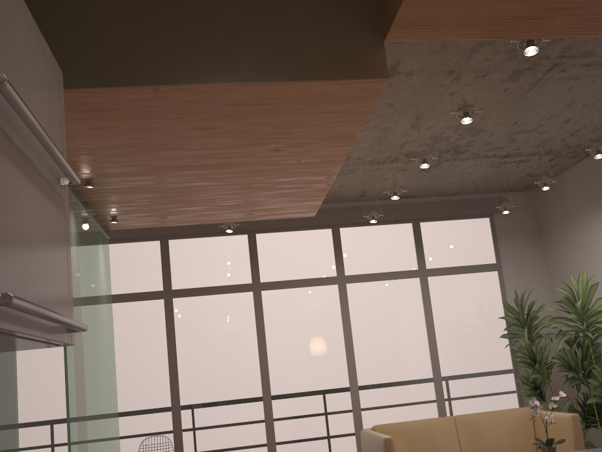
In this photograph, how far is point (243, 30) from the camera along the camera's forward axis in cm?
254

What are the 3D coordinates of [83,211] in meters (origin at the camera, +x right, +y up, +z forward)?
(-1.36, 0.09, 3.61)

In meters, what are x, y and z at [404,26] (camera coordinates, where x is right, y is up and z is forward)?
(0.44, 0.84, 2.52)

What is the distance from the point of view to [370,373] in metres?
6.59

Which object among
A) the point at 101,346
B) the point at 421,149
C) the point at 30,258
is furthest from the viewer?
the point at 421,149

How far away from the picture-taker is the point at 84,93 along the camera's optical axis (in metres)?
2.42

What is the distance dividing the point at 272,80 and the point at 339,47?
0.34 meters

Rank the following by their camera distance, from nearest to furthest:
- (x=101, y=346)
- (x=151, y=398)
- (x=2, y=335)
(x=2, y=335) → (x=101, y=346) → (x=151, y=398)

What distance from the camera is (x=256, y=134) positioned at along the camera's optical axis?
9.81 ft

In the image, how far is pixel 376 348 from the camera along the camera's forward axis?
6681mm

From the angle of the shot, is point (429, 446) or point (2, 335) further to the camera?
point (429, 446)

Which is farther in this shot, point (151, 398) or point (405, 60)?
point (151, 398)

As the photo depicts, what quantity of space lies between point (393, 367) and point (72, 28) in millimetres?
5280

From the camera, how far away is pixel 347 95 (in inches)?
106

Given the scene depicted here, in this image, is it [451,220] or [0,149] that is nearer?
[0,149]

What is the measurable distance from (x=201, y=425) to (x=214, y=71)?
15.6 ft

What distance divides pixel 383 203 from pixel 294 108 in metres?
4.55

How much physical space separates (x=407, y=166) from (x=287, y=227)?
5.43ft

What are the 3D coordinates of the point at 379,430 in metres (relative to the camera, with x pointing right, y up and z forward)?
(0.75, -1.93, 5.26)

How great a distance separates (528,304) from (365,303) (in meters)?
2.07

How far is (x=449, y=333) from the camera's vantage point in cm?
684

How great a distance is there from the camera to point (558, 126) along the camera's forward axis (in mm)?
5440

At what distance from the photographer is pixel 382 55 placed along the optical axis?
2596mm
